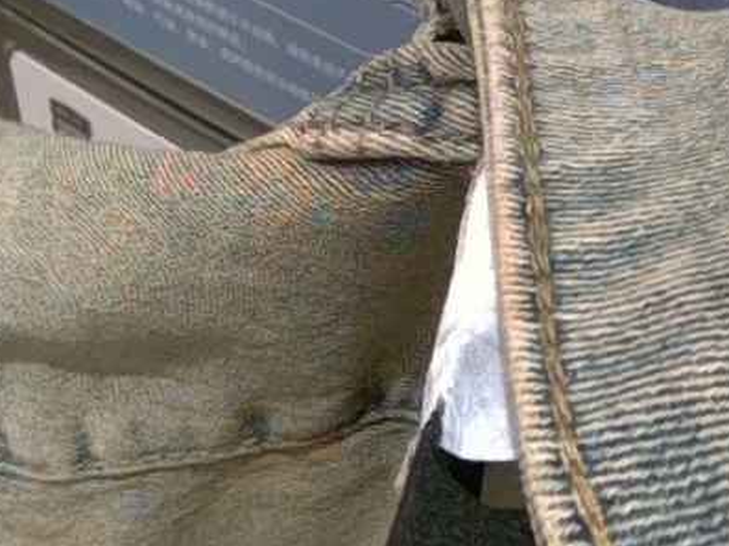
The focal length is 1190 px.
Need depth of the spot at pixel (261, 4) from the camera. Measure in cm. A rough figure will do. Close to 28 centimetres.
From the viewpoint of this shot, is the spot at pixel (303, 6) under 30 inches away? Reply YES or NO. YES.
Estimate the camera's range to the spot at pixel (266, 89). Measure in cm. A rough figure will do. The camera is 30 centimetres from the spot at pixel (266, 89).
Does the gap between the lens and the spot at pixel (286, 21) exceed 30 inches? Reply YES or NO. NO.
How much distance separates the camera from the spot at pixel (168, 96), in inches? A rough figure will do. The spot at pixel (168, 96) sits about 13 inches away.
